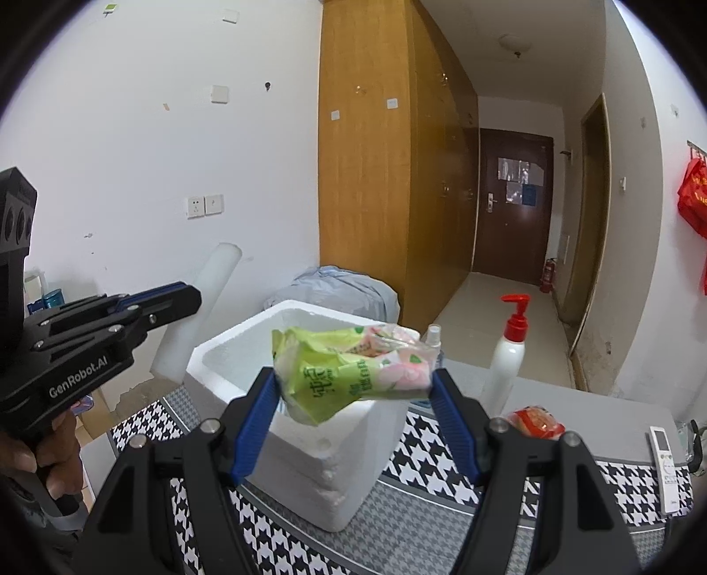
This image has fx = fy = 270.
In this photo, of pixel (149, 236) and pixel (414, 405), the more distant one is pixel (149, 236).
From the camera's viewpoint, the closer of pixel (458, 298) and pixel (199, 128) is pixel (199, 128).
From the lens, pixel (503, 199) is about 302 cm away.
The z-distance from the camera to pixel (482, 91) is 245 cm.
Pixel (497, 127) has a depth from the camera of 268 cm.
